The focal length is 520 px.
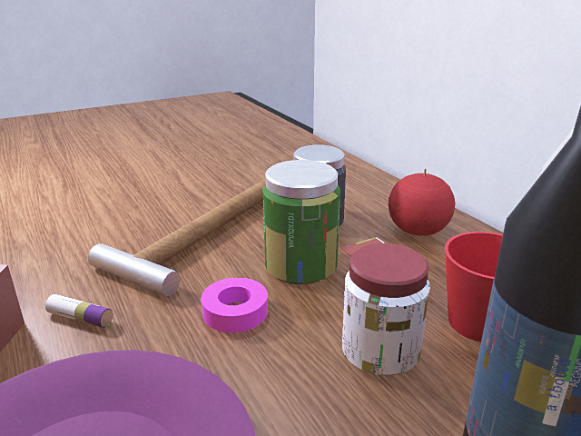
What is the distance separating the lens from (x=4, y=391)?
0.404 meters

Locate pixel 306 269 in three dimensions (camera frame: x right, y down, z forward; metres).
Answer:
(0.017, 0.053, 0.547)

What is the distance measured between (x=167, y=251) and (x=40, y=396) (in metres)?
0.217

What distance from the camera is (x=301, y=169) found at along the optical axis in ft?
1.797

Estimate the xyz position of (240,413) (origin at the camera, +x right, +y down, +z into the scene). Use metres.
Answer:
(-0.036, 0.141, 0.379)

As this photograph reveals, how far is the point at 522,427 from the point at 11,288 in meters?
0.434

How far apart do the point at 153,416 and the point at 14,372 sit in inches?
5.51

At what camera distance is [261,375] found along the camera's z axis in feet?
1.448

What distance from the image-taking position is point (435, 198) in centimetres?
61.3

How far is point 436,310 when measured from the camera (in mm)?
519

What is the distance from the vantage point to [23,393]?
0.405 meters

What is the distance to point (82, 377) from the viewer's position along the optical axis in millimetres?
422

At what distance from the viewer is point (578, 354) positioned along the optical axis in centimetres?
25.8

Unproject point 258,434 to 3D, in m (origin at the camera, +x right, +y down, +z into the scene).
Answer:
(-0.024, 0.159, 0.387)

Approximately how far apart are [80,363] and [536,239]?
1.168 feet

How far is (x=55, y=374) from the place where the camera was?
421 mm

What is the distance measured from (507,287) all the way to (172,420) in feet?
0.854

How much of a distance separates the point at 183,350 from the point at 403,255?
211 millimetres
